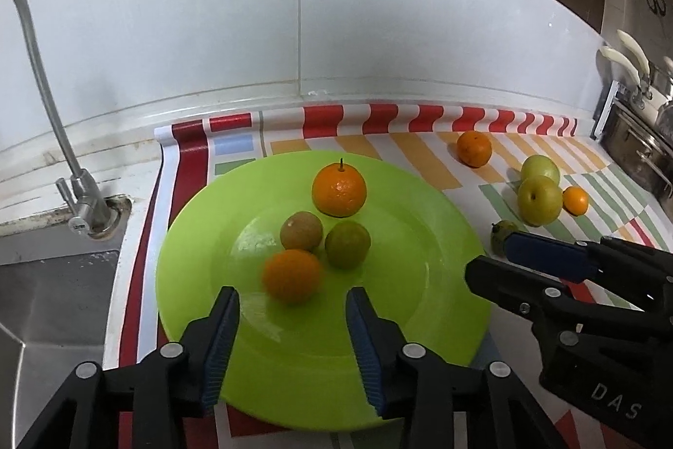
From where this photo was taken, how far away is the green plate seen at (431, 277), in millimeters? 181 millimeters
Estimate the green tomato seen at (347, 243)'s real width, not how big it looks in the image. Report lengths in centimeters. 2.8 centimeters
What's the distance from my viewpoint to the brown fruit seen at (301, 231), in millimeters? 187 millimeters
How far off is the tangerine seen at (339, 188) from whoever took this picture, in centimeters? 20.8 centimeters
